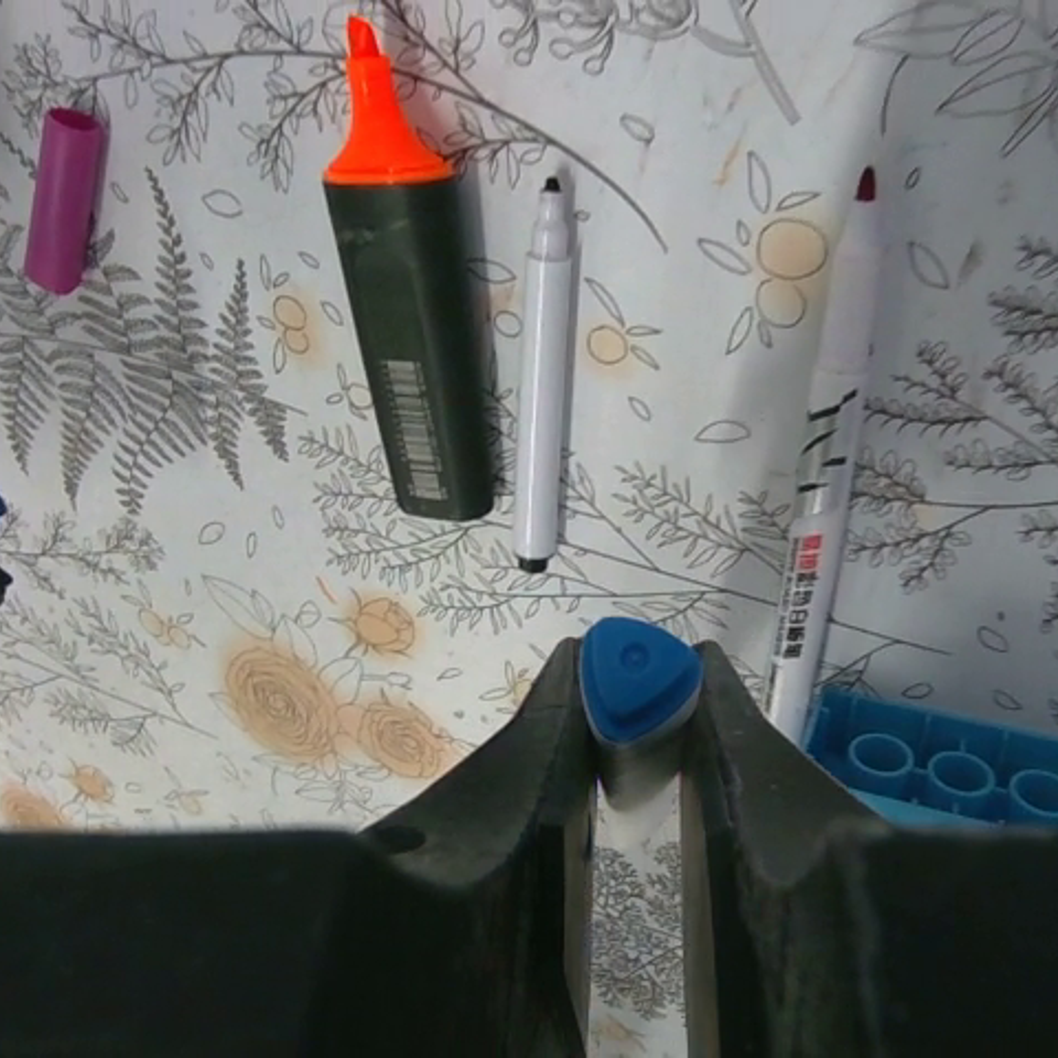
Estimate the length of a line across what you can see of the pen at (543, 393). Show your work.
Actual size: about 8.4 cm
Edge pixels: (535, 572), (554, 180)
Size in the image = sqrt((554 - 535)^2 + (572 - 180)^2) = 392 px
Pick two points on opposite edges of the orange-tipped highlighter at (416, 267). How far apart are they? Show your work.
Actual size: about 2.5 cm
Edge pixels: (347, 281), (468, 257)
Size in the image = sqrt((468 - 347)^2 + (281 - 257)^2) = 123 px
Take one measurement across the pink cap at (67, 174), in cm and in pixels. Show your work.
Actual size: about 4.2 cm
Edge pixels: (51, 291), (77, 112)
Size in the image = sqrt((77 - 51)^2 + (291 - 112)^2) = 181 px
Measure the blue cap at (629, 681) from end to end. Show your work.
Actual size: about 1.5 cm
Edge pixels: (580, 681), (699, 681)
Size in the image = 699 - 580 = 119 px
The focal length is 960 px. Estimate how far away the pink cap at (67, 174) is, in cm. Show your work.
Depth = focal length * actual size / size in the image = 960 * 4.2 / 181 = 22.3 cm
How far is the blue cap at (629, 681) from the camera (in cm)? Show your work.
Depth = focal length * actual size / size in the image = 960 * 1.5 / 119 = 12.1 cm
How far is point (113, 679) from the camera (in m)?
0.309
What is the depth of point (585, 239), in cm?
18.5
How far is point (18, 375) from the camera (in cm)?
25.9
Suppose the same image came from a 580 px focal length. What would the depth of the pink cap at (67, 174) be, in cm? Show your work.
Depth = focal length * actual size / size in the image = 580 * 4.2 / 181 = 13.5 cm
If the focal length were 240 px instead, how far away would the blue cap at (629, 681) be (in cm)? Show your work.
Depth = focal length * actual size / size in the image = 240 * 1.5 / 119 = 3.0 cm
